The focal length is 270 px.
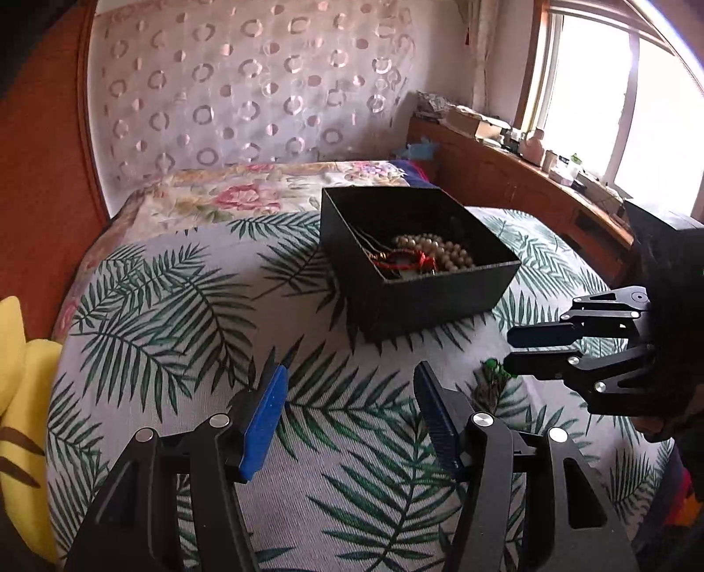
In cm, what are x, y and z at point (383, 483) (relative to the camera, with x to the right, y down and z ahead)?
(1.7, 9.7, 11.9)

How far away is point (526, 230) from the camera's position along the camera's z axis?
36.0 cm

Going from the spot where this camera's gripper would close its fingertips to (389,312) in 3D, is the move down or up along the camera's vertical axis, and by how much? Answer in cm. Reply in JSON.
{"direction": "up", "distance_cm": 2.7}

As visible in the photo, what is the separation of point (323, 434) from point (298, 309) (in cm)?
9.4

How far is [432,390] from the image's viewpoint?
0.313 ft

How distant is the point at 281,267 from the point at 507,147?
185.1cm

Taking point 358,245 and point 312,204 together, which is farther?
point 312,204

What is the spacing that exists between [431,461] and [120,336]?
9.35 inches

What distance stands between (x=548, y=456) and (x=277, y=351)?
6.21 inches

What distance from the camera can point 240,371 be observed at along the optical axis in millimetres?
156

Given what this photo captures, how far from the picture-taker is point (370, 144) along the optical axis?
1.886 m

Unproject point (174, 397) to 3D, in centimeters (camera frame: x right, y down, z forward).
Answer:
(-11.0, 6.1, 13.4)

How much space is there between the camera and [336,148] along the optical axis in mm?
1848

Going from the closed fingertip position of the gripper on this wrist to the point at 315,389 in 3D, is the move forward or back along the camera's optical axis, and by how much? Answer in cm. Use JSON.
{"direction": "forward", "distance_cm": 2.4}

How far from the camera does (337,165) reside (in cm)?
124.2

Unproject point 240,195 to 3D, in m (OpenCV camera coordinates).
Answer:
(-0.434, -0.407, 0.938)

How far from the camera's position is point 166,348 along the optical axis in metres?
0.157

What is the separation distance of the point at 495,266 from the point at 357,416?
133 mm

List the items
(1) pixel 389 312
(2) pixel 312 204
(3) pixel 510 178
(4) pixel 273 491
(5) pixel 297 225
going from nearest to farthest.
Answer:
(4) pixel 273 491 → (1) pixel 389 312 → (5) pixel 297 225 → (2) pixel 312 204 → (3) pixel 510 178

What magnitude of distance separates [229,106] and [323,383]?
6.441ft

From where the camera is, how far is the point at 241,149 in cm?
160.0

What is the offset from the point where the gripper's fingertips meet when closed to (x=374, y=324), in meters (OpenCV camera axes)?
(0.014, -0.019, 0.037)

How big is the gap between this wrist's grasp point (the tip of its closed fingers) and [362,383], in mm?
36

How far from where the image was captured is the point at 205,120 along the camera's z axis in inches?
52.51

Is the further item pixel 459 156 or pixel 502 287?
pixel 459 156

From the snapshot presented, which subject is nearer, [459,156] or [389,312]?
[389,312]

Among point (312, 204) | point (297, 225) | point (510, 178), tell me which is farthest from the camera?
point (510, 178)
